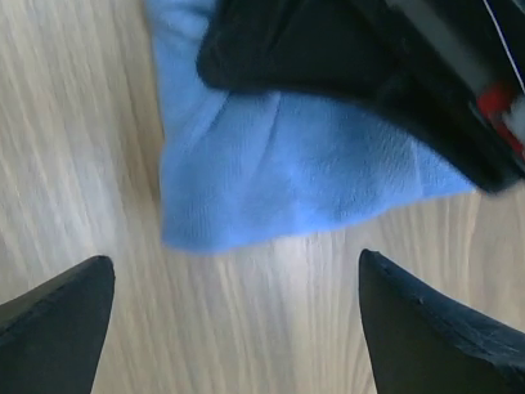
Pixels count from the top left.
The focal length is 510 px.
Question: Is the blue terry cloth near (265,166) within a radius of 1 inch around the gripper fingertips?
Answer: no

